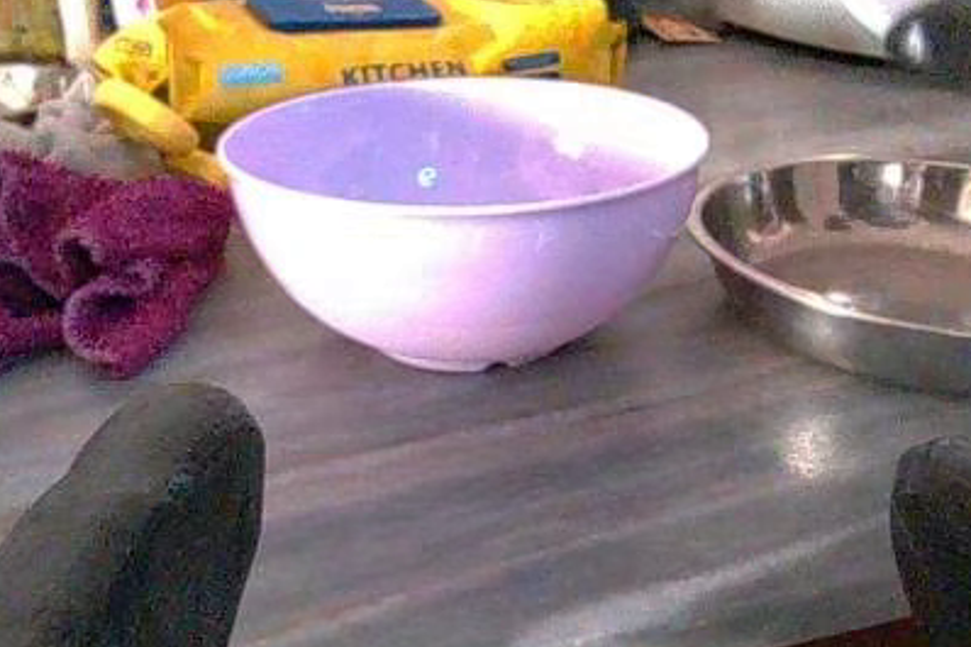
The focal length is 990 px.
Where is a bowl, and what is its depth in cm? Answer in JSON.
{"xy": [464, 216], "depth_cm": 24.0}
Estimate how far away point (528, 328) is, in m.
0.27
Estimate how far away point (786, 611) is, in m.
0.22
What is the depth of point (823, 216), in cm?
36.3
